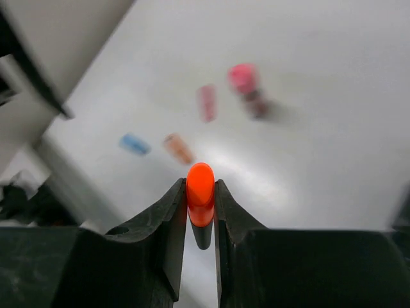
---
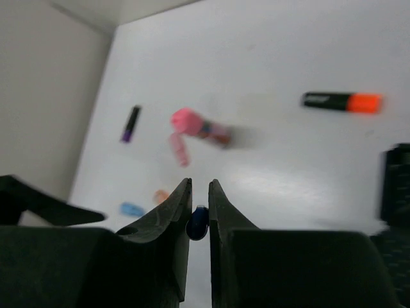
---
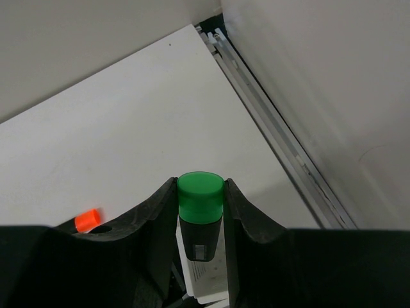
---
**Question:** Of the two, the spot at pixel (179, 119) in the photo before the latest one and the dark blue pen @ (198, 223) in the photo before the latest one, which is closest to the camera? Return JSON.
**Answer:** {"answer": "dark blue pen @ (198, 223) in the photo before the latest one"}

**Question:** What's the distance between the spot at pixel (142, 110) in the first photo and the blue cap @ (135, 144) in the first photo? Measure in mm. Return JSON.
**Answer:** {"answer_mm": 92}

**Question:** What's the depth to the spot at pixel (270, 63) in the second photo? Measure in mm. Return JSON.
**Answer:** {"answer_mm": 463}

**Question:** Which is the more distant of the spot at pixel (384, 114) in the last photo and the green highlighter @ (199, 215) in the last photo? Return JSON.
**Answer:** {"answer": "spot at pixel (384, 114) in the last photo"}

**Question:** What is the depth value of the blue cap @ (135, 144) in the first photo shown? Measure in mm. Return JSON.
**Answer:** {"answer_mm": 597}

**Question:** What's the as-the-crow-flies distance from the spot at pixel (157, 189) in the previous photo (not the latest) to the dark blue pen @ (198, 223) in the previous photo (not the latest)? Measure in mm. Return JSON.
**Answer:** {"answer_mm": 491}

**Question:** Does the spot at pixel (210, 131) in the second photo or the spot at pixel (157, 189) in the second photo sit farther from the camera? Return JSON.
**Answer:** {"answer": "spot at pixel (157, 189) in the second photo"}

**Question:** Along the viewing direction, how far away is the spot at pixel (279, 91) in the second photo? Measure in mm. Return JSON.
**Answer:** {"answer_mm": 442}

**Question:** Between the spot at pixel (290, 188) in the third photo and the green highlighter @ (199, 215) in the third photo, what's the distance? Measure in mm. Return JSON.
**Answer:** {"answer_mm": 261}

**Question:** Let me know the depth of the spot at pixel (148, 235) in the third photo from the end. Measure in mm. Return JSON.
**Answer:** {"answer_mm": 67}

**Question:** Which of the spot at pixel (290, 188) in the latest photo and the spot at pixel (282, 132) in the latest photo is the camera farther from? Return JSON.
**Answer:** {"answer": "spot at pixel (282, 132) in the latest photo"}

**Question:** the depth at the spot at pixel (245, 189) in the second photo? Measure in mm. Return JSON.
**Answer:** {"answer_mm": 450}

